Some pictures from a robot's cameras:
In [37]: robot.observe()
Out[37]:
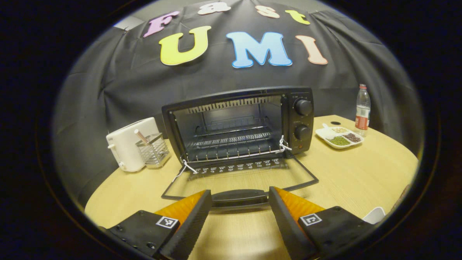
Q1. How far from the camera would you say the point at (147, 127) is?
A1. 45.0cm

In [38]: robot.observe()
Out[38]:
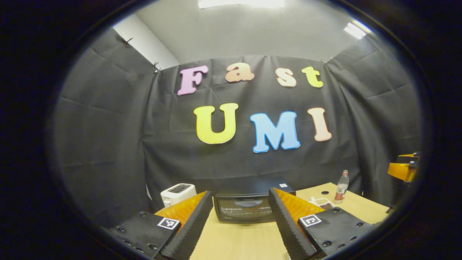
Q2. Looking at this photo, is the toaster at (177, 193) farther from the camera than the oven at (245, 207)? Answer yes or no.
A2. yes

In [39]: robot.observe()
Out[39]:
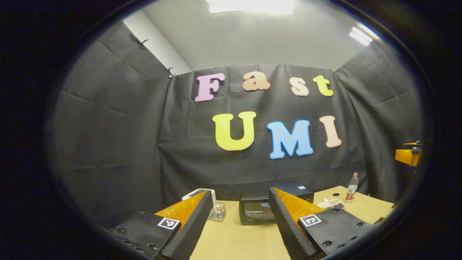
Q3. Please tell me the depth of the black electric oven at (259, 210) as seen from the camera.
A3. 46.2cm

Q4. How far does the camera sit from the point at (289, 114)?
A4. 97.9cm

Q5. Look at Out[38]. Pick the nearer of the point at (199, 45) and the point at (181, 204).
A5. the point at (181, 204)

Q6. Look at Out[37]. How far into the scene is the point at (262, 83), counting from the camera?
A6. 63.7cm

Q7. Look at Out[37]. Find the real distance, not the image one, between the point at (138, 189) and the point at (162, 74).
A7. 67.0cm

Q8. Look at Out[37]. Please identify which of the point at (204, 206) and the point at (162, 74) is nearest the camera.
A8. the point at (204, 206)

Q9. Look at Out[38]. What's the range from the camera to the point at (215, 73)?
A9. 111.4cm

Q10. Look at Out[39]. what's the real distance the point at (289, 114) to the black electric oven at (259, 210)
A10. 86.2cm

